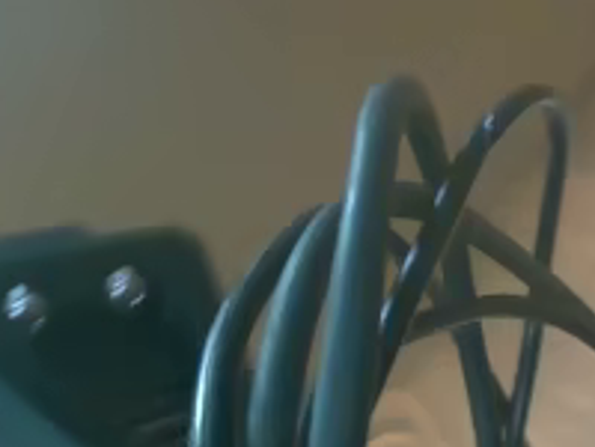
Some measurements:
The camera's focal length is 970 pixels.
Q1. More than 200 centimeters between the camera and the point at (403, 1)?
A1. no

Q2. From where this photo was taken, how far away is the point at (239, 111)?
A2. It's about 101.0 centimeters away.

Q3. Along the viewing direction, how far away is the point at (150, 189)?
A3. I'd say 100.7 centimeters.

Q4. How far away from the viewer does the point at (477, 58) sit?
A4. It's roughly 104.1 centimeters from the lens.

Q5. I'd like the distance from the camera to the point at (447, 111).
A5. 104.5 centimeters from the camera.

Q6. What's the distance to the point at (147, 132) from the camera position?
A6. Maybe 100.1 centimeters.

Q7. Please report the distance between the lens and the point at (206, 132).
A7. 100.8 centimeters, roughly.

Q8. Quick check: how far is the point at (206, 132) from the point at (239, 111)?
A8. Just about 4.0 centimeters.

